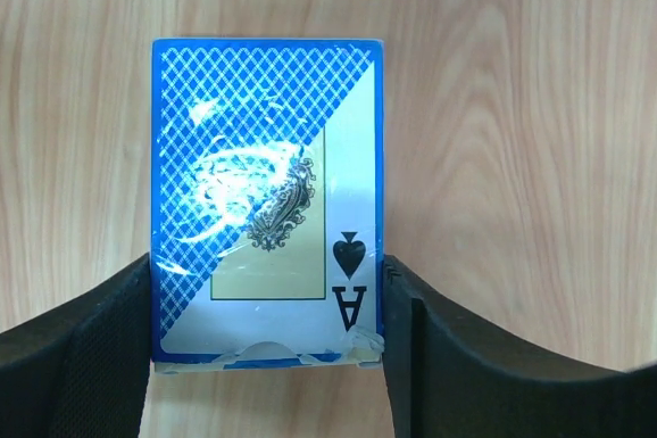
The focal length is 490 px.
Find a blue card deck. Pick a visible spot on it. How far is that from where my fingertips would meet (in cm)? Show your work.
Where the fingertips would meet: at (271, 268), depth ~ 14.9 cm
Blue card deck: at (266, 104), depth ~ 13.5 cm
Forward = object depth - fingertip depth = 13.5 - 14.9 = -1.4 cm
Right of the fingertips ~ -0.1 cm
Down from the fingertips ~ -4.7 cm
Straight-line distance = sqrt(forward**2 + right**2 + down**2) = sqrt((-1.4)**2 + (-0.1)**2 + (-4.7)**2) = 4.9 cm
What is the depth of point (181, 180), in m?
0.133
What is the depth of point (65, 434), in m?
0.081
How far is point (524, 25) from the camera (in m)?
0.158
